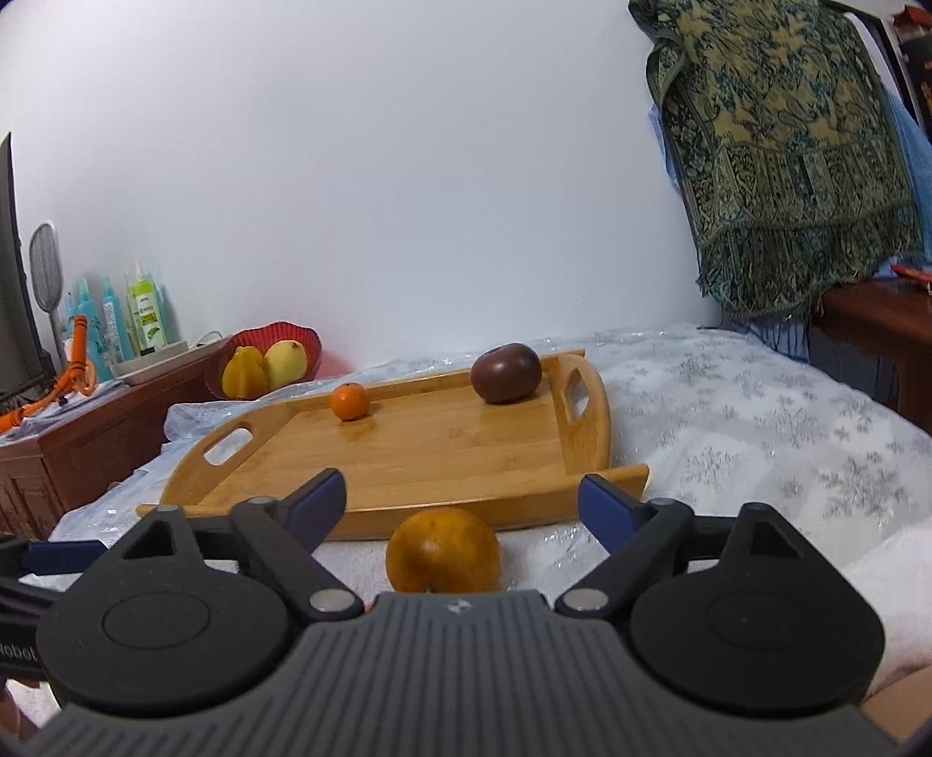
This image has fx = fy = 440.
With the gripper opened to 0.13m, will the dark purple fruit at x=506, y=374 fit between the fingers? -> Yes
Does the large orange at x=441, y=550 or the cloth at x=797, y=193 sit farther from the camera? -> The cloth
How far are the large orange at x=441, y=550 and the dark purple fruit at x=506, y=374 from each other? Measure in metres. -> ~0.226m
